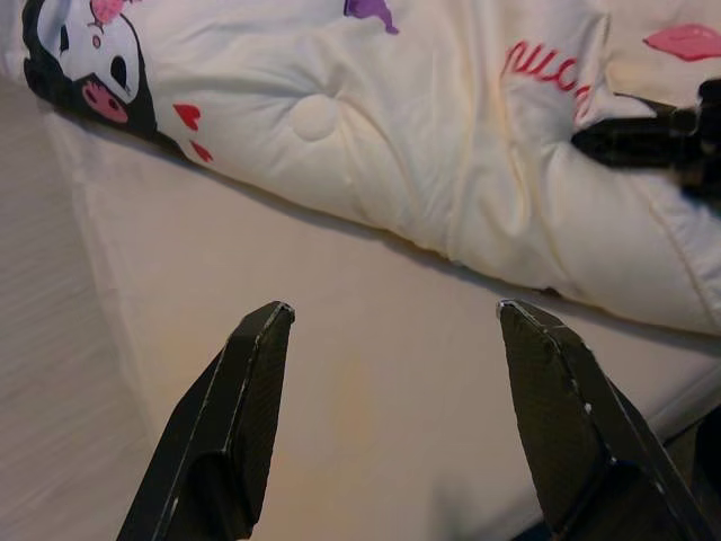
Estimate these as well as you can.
Guess how far the spot at x=412, y=134 is from the lens. 305 mm
Determine whether the spot at x=671, y=391 is positioned farther from the camera than the spot at x=598, y=514. Return a boolean. true
Is the spot at x=67, y=392 further back in the scene than the spot at x=230, y=451? Return a boolean. true
Does the spot at x=372, y=472 sit beyond the 700 mm mark from the camera? Return a boolean. false
Based on this photo, what's the distance between the spot at x=598, y=514 and the spot at x=67, y=392? 944 mm
Estimate the distance between the camera and the spot at x=79, y=460. 762 mm
How much is the distance from the spot at x=671, y=391 to the spot at x=230, y=451? 322 mm
